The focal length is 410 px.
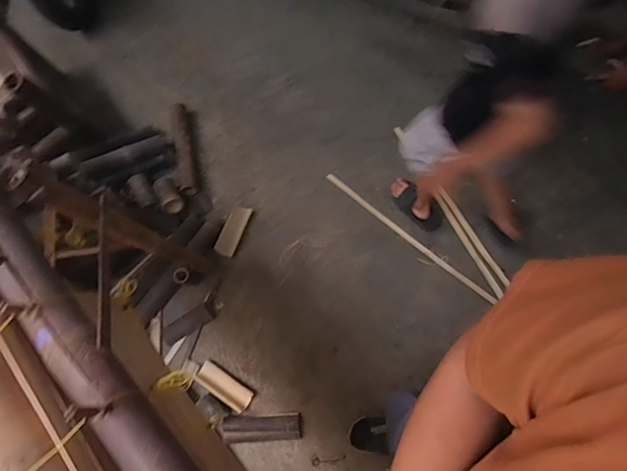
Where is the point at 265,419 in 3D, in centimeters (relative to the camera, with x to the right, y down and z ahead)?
(-16.3, 63.1, 139.6)

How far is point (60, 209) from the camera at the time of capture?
830 millimetres

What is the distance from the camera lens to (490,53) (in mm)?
794

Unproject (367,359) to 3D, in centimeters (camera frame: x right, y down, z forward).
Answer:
(19.4, 43.9, 145.3)

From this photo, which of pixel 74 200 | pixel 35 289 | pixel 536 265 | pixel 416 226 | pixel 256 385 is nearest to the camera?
pixel 536 265

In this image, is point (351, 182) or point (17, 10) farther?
point (17, 10)

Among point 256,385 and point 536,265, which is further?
point 256,385

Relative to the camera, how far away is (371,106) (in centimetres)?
180.3

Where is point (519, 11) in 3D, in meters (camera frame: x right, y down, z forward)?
(0.362, -0.394, 0.718)

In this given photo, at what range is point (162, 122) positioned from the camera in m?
1.765

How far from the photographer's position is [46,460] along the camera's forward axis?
0.523m

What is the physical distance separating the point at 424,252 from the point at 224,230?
0.778 meters

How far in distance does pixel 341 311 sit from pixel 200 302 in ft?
1.774

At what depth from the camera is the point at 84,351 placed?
571 mm

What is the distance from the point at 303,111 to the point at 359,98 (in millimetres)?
255

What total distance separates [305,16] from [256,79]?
34.0cm

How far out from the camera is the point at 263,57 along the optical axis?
180.9cm

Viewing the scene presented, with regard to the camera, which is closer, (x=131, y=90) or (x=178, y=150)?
(x=178, y=150)

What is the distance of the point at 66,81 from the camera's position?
1.952 metres

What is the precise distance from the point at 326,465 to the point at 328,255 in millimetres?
722

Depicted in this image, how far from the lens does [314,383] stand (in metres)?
1.422

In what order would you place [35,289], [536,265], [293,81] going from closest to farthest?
[536,265], [35,289], [293,81]

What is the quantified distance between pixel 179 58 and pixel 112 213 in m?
1.145
